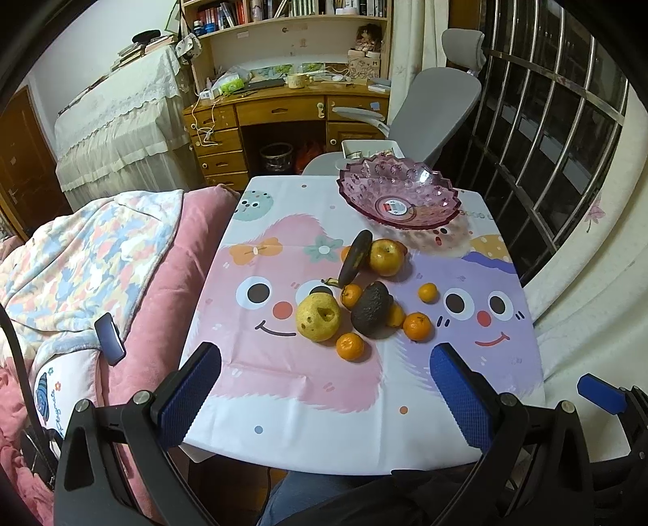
The camera's distance to pixel (390, 425) comes out to twelve inches.
Relative to the camera, pixel (506, 325) sits at a depth of fifteen inches.
Pixel (390, 425) lies at a distance from pixel (337, 327) of about seven inches.
Looking at pixel (424, 126) and pixel (448, 412), what sits nearer the lens is pixel (448, 412).
The distance between the lens and pixel (331, 361) is fourteen inches.
From where the picture was taken, pixel (337, 327) is about fourteen inches away.
